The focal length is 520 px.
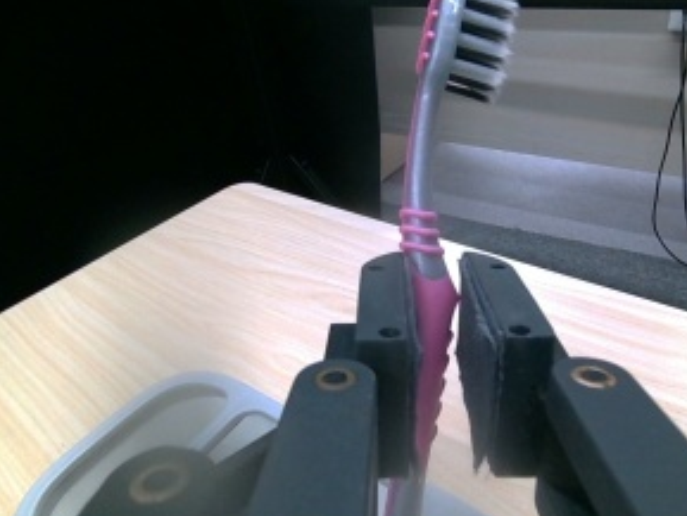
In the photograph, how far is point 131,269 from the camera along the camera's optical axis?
1.601 feet

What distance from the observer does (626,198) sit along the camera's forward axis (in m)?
1.399

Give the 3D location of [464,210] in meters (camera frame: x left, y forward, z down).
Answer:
(-0.425, 1.777, -0.166)

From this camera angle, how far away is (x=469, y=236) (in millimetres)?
1691

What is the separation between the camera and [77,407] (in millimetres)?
354

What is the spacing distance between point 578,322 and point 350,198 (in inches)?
49.46

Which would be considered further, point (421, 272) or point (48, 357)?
point (48, 357)

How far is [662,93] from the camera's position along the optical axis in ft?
3.792

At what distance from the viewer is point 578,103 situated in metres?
1.290

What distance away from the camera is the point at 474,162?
1668 mm

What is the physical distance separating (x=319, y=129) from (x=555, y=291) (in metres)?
1.165

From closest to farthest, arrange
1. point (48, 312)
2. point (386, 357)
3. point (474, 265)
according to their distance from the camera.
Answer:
point (386, 357) < point (474, 265) < point (48, 312)

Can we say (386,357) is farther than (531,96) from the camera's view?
No

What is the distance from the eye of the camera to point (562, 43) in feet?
4.023

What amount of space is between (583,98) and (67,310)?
4.141ft

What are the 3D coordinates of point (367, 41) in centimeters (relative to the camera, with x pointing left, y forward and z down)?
(-5.9, 124.3, -51.9)

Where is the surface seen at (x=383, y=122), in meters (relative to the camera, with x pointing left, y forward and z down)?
(-0.135, 1.689, -0.442)

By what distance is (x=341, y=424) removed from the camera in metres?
0.061

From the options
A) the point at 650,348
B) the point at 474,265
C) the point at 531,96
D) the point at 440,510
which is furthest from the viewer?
the point at 531,96

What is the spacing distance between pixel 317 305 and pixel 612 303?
21.4 centimetres

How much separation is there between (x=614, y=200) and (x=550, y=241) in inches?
9.15

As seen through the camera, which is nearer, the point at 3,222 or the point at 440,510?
the point at 440,510

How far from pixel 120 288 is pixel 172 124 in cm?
81.0
